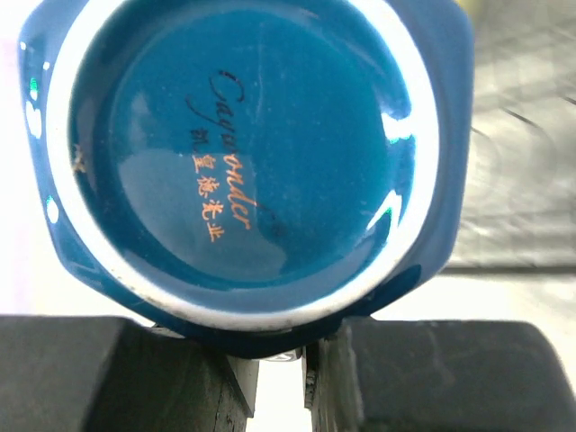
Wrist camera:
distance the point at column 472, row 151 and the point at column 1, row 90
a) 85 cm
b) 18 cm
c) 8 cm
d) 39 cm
a) 85 cm
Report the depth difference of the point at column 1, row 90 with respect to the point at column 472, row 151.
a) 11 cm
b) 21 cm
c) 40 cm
c) 40 cm
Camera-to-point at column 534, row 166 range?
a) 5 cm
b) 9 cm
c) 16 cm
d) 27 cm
d) 27 cm
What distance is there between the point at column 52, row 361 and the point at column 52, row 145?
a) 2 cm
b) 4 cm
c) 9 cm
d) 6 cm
b) 4 cm
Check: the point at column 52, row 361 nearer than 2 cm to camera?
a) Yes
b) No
b) No
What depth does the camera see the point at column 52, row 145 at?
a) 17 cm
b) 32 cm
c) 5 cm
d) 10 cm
c) 5 cm
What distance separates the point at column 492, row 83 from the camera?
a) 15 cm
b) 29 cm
b) 29 cm
